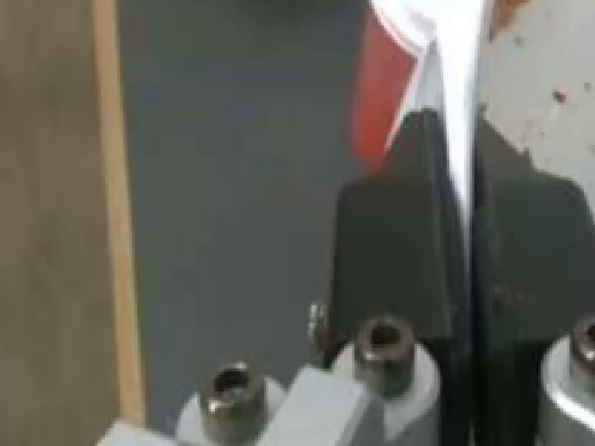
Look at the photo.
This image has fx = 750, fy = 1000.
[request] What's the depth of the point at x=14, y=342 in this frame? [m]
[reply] Around 1.308 m
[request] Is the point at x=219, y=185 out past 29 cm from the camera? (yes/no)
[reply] Yes
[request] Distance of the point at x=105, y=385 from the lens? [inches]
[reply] Around 51.3 in
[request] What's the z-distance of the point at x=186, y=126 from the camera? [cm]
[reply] Around 57.9 cm
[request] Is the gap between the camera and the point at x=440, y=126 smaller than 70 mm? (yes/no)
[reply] No
